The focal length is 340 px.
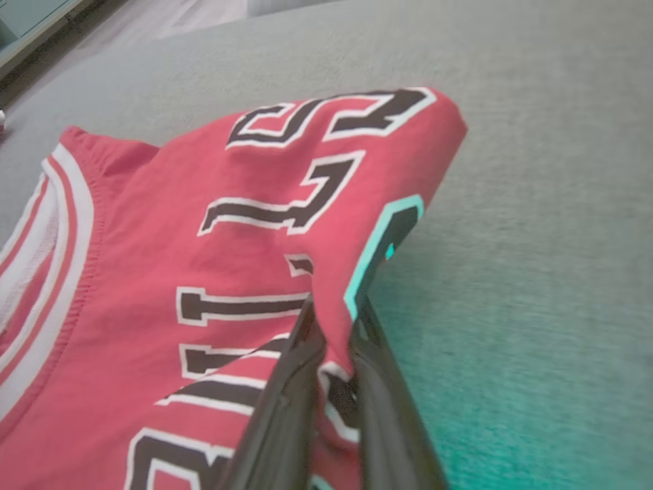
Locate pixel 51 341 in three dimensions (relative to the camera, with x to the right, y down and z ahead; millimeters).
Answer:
(-111, 39, 132)

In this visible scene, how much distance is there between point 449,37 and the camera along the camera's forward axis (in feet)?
0.702

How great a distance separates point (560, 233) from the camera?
12.1 centimetres

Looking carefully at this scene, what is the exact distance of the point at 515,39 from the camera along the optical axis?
193 millimetres

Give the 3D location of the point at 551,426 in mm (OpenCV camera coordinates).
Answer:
(67, 54, 92)

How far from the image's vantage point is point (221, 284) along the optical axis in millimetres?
114

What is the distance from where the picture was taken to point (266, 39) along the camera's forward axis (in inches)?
11.89

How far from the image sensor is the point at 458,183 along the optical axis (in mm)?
145

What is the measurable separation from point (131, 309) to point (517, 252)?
145 mm

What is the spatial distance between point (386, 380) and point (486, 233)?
0.087 m

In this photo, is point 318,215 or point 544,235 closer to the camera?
point 318,215

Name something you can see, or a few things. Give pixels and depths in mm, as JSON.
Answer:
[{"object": "jersey", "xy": [169, 238], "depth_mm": 132}]

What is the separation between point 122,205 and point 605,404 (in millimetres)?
195

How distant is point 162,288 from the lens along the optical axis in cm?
12.1

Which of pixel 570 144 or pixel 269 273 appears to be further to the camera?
pixel 570 144

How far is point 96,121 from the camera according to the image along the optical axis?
0.983 feet

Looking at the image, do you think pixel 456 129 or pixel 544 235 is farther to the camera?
pixel 544 235

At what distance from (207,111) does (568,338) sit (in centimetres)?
24.9
